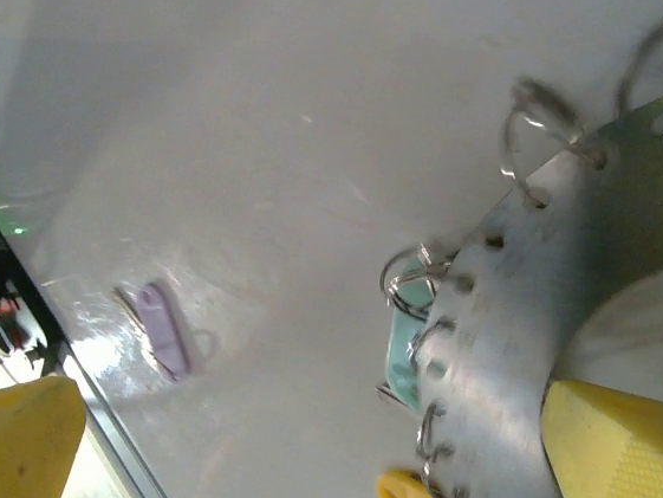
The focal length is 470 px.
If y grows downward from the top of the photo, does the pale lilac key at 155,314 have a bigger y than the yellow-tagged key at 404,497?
No.
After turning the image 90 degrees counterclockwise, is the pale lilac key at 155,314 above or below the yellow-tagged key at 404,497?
Below.
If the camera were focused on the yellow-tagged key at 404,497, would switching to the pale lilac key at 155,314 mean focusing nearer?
No.
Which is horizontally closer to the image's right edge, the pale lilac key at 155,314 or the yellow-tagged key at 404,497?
The yellow-tagged key.
